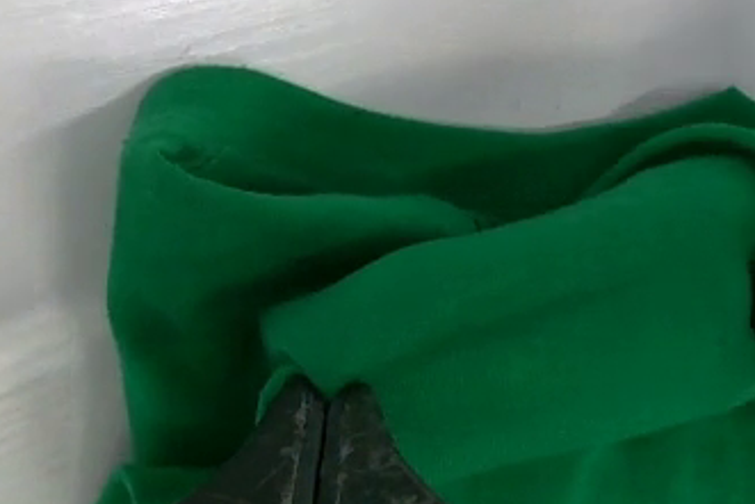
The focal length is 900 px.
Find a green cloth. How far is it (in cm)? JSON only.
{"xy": [537, 295], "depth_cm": 17.1}
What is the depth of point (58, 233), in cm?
17.0
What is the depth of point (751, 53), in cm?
24.1
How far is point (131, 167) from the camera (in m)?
0.160
